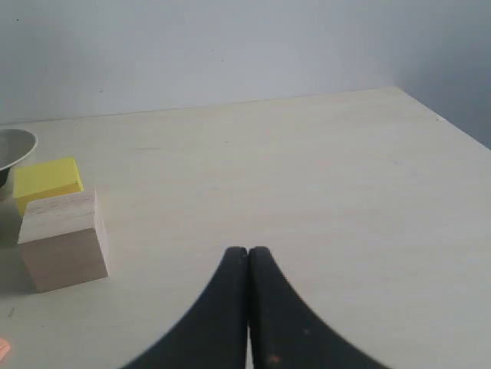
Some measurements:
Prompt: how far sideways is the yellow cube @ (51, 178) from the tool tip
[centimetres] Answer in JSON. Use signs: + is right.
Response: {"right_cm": -19.5}

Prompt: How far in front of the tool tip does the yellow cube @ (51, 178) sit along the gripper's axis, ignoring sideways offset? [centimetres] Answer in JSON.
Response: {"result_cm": 26.2}

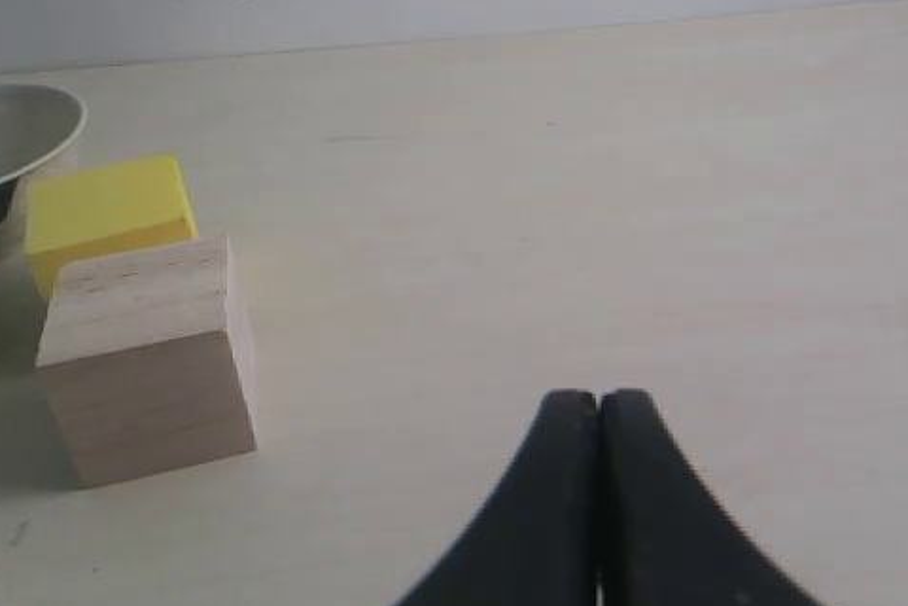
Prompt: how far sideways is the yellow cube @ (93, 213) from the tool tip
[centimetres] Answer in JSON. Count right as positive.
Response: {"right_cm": -20.2}

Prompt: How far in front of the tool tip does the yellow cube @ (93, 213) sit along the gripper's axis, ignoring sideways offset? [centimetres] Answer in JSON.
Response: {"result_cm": 26.1}

